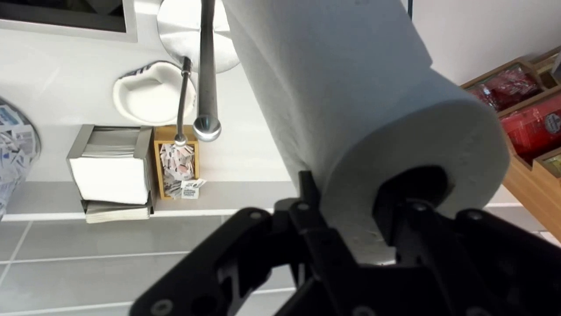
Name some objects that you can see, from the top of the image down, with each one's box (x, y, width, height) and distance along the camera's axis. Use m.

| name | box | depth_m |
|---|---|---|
| metal paper towel holder | [157, 0, 82, 146] | 0.581 |
| wooden compartment organizer | [462, 48, 99, 192] | 0.653 |
| red packet | [468, 65, 74, 46] | 0.741 |
| red packet | [501, 94, 60, 70] | 0.680 |
| metal napkin dispenser | [67, 125, 90, 90] | 0.634 |
| small wooden box | [153, 126, 46, 74] | 0.681 |

